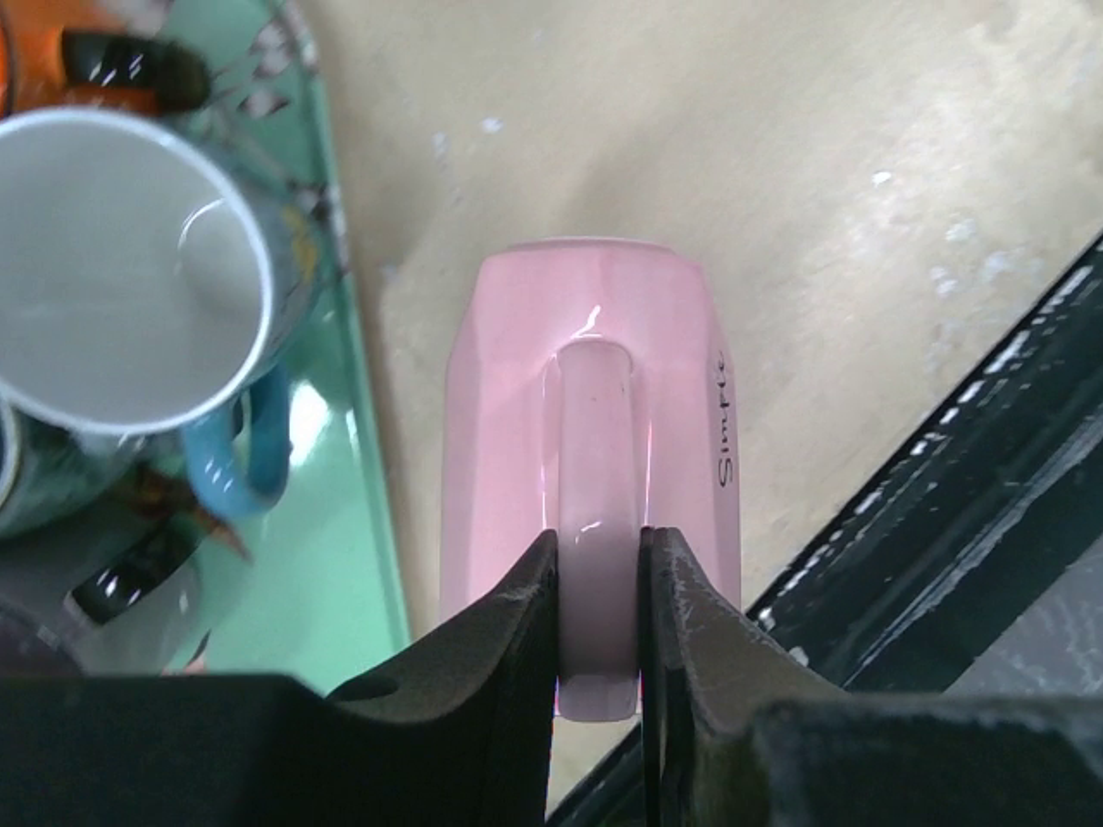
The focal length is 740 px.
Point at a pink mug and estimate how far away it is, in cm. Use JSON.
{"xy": [592, 383], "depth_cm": 15.9}
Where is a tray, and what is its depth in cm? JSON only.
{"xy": [302, 615], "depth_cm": 32.6}
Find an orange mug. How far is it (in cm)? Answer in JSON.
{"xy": [12, 55], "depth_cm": 18.8}
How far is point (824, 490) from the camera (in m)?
0.354
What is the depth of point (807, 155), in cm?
31.2
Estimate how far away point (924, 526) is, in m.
0.362
